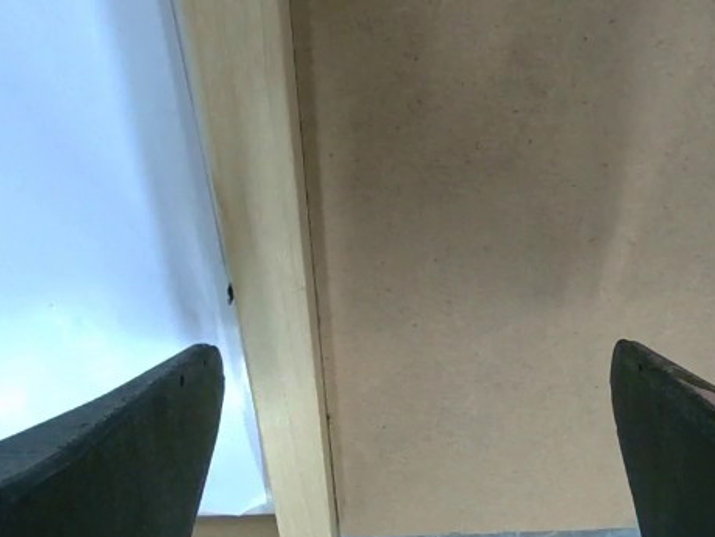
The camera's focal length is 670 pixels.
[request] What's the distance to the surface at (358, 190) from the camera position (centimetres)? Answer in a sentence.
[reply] The surface at (358, 190) sits 14.1 cm from the camera.
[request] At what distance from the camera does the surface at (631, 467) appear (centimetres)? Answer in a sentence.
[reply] The distance from the camera to the surface at (631, 467) comes out to 13.0 cm.
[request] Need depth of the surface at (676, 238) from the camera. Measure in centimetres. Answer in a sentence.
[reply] Seen from the camera, the surface at (676, 238) lies at a depth of 14.6 cm.
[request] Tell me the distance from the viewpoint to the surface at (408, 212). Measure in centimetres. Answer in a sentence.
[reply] In this image, the depth of the surface at (408, 212) is roughly 14.4 cm.
